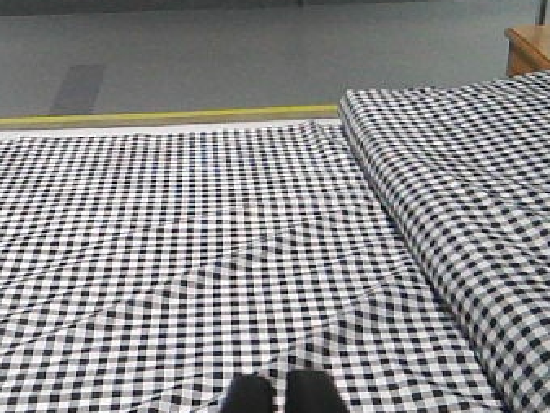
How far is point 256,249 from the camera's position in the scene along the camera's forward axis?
3.546 feet

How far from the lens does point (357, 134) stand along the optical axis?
1321 mm

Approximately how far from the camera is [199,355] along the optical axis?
2.856 feet

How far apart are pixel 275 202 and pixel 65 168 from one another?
387mm

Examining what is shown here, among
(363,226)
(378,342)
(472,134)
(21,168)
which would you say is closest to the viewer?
(378,342)

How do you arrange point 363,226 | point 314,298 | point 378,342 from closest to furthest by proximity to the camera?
point 378,342 → point 314,298 → point 363,226

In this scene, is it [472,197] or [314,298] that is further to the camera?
[472,197]

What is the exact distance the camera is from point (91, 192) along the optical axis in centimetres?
126.5

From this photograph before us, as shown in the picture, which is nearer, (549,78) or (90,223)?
(90,223)

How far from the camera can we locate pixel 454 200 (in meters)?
1.03

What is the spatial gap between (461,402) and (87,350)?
1.324 feet

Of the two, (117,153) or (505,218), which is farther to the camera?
(117,153)

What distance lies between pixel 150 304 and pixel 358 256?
0.914ft

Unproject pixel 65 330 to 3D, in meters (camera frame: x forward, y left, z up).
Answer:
(0.920, 0.239, -0.143)

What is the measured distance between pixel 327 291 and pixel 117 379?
0.911 feet

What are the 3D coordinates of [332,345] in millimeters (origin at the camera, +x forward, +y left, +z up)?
(875, -63, -153)

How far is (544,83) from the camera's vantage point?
55.68 inches

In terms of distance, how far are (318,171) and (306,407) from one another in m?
1.22

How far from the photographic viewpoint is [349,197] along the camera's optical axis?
1.22 m

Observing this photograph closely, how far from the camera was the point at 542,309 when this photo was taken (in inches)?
30.94

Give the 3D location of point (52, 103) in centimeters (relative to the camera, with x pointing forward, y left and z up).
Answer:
(332.2, 91.0, 42.3)

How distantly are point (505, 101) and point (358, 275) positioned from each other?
51.1 centimetres

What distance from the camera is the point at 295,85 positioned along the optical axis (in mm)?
3504
